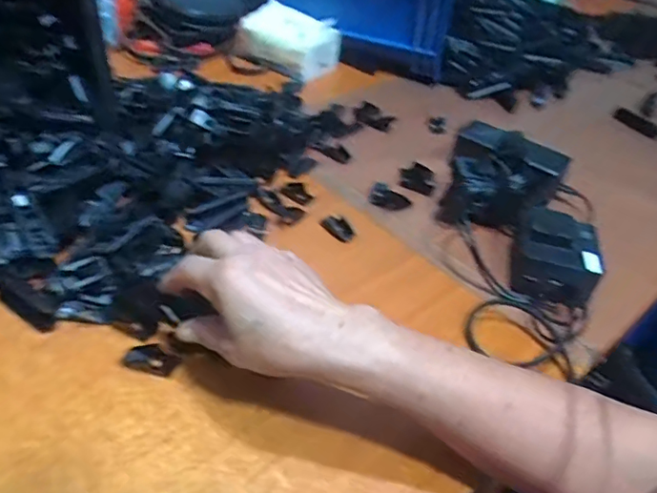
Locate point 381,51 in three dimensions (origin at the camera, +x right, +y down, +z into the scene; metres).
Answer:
(0.087, -0.318, 0.870)

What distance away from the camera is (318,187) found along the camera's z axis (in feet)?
1.983

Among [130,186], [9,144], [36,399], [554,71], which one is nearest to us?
[36,399]

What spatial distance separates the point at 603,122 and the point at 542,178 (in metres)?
0.324

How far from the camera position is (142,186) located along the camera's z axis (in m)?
0.568

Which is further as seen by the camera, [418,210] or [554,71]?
[554,71]

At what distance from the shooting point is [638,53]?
3.751 feet

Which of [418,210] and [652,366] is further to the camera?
[652,366]

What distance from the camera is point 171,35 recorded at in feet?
2.917

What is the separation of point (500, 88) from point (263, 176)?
0.447m

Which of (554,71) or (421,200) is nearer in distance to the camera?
(421,200)

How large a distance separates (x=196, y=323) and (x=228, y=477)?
102mm

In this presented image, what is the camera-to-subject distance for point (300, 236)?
0.552 metres

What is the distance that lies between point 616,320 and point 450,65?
0.472 metres

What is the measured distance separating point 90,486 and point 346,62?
2.472 feet

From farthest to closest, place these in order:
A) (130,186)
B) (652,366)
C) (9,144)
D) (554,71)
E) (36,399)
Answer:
(652,366) → (554,71) → (130,186) → (9,144) → (36,399)

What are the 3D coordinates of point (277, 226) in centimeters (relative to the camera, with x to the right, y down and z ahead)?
(-5.2, -2.1, 55.4)

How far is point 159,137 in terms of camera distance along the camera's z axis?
24.59 inches

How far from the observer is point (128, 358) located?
41.8 cm

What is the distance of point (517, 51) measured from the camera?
0.919m

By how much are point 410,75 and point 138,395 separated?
678 millimetres

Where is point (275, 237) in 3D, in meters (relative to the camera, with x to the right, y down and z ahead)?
(-0.053, -0.009, 0.543)

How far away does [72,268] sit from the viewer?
0.433 m
